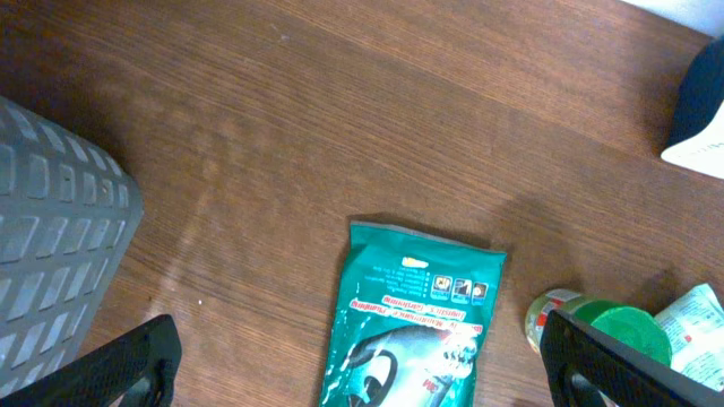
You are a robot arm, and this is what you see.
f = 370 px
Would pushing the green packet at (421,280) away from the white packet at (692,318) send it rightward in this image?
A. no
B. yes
A
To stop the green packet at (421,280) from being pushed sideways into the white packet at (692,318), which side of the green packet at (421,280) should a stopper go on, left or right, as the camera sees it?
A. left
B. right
B
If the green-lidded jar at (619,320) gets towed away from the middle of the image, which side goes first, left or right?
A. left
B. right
B
